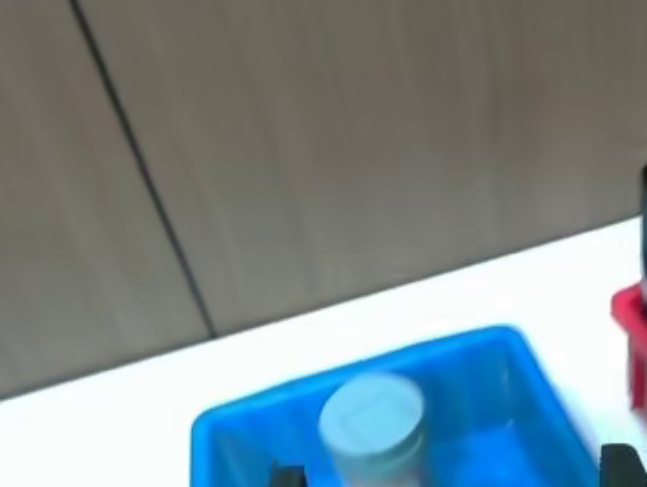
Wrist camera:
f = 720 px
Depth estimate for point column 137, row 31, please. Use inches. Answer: Around 16.7 inches
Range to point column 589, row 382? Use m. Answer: Around 0.416 meters
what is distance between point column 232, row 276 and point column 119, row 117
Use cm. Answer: Around 13.1 centimeters
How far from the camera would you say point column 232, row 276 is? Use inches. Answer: Around 20.2 inches
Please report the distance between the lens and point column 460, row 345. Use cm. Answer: Around 36.7 centimeters
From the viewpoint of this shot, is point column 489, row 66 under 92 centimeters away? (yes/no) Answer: Yes
